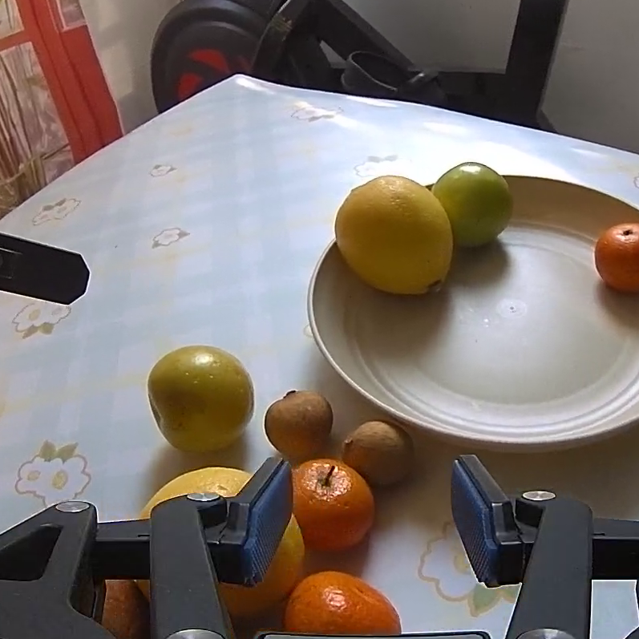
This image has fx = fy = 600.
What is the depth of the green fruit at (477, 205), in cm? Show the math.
Actual span ≈ 4.6 cm
Edge pixels: (458, 165), (494, 239)
Span in pixels = sqrt((494 - 458)^2 + (239 - 165)^2) = 82 px
Depth = focal length * actual span / span in pixels = 600 * 4.6 / 82 = 33.7 cm
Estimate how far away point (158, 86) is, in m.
1.14
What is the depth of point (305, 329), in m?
0.31
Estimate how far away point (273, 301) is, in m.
0.33
